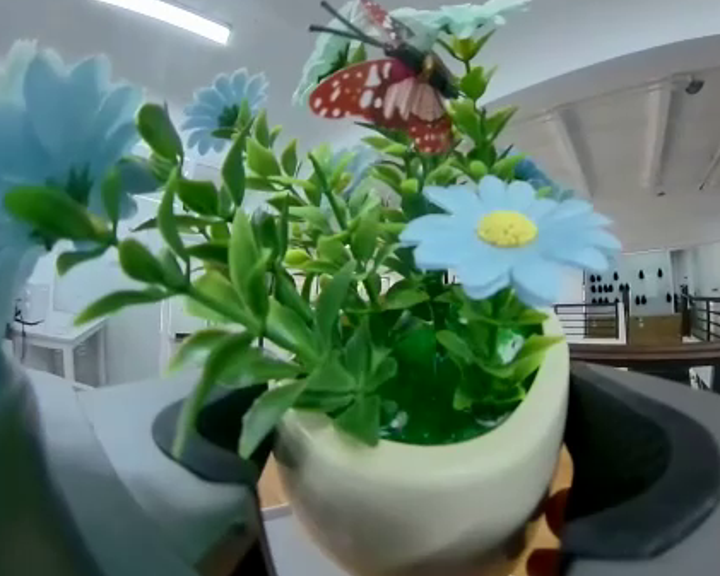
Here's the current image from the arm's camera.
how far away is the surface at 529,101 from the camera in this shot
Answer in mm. 911 mm from the camera.
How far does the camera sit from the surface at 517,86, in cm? The depth is 87.0 cm.
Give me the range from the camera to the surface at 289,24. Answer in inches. The camera is 74.2 in from the surface at 289,24.
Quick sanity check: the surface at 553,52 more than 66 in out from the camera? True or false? false
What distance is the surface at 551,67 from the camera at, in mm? The depth is 714 mm.
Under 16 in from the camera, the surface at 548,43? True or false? false
